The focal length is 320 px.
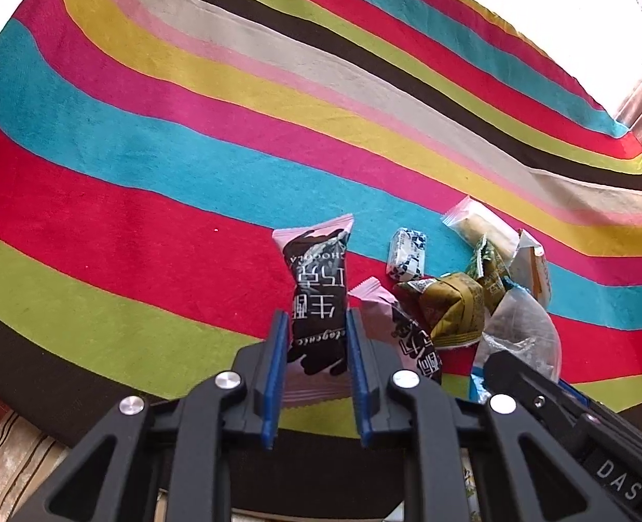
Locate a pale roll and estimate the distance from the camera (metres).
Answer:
[481,227], 0.239 metres

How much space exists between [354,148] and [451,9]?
374 mm

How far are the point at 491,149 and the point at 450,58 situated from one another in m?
0.164

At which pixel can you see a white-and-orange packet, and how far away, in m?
(533,263), 0.182 m

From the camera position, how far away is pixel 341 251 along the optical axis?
0.133 m

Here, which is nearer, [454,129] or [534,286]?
[534,286]

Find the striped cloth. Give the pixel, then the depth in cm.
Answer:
(164, 149), 19.6 cm

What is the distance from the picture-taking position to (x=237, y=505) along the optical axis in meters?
0.112

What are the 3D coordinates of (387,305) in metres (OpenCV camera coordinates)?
(0.030, 0.020, 0.140)

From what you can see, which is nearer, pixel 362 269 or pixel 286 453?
pixel 286 453

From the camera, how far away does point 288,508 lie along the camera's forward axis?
0.118m

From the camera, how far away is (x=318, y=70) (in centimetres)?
28.6

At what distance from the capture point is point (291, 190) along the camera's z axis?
21.5 cm

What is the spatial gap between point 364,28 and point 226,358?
1.342 ft

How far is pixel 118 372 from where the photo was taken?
0.126 metres

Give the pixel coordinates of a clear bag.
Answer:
(522, 331)

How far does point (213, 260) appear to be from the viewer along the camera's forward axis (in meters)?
0.172

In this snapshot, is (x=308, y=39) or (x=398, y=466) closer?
(x=398, y=466)

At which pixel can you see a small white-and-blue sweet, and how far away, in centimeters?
(407, 253), 19.9 centimeters

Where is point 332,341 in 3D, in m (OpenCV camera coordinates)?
(0.004, 0.030, 0.116)

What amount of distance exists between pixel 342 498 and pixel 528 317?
0.127m

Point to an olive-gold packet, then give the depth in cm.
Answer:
(450, 310), 16.5 cm

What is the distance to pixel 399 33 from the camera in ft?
1.172
